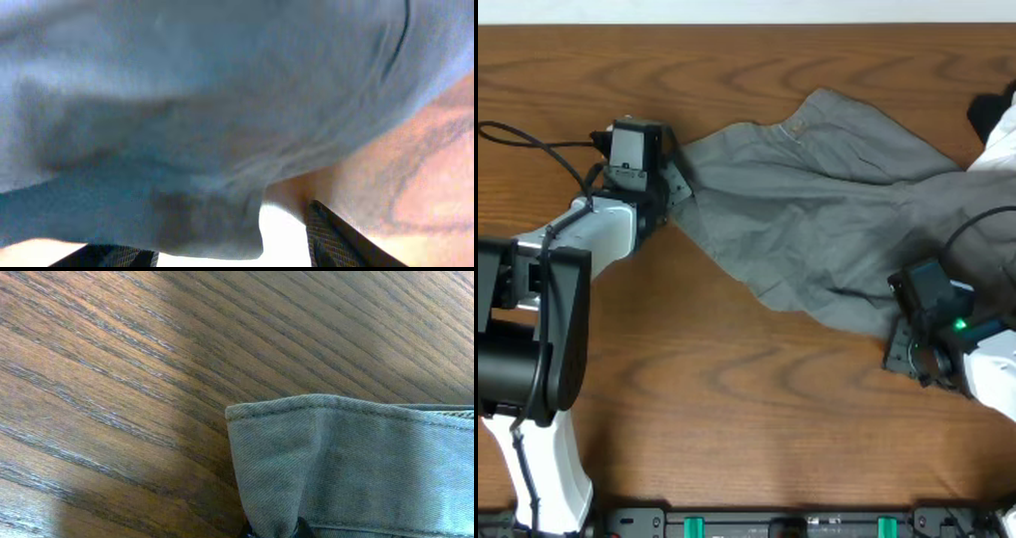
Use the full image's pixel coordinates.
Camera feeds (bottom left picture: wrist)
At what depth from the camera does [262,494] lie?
0.307 ft

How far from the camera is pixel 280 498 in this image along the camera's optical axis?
0.093 metres

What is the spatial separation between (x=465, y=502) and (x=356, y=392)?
0.186 feet

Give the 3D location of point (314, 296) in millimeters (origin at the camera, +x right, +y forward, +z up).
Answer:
(27, 114, 37)

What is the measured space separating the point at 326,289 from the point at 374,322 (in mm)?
22

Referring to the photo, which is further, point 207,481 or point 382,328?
point 382,328

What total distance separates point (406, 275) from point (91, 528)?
13.7cm

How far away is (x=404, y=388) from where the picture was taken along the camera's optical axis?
120 mm

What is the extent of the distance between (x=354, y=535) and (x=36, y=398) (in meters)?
0.098

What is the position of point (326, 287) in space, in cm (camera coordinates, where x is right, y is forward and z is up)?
(3.1, 11.6, 4.1)

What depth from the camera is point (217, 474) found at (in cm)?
9.8

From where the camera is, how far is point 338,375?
0.370 feet

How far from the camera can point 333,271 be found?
0.117 m

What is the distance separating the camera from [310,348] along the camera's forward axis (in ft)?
0.365

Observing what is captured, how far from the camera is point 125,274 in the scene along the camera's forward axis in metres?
0.099

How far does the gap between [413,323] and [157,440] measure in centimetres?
10.3

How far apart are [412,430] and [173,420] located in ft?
0.259

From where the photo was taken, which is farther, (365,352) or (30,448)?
(365,352)

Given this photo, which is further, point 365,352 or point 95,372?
point 365,352

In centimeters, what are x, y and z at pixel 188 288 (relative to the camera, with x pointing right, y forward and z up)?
(-1.4, 10.3, 3.4)

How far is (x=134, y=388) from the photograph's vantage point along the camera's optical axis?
0.096 meters
